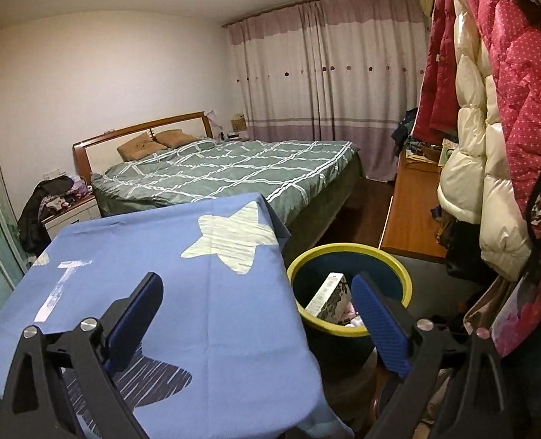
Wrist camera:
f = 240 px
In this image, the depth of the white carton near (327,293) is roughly 40.0 centimeters.
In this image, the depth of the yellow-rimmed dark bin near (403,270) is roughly 39.1 centimeters.
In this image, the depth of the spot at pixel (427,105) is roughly 51.3 centimeters.
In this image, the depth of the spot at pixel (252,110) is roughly 338.6 centimeters.
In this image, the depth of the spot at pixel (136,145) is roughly 223.2 centimeters.
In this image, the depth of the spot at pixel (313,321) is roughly 31.8 centimeters.
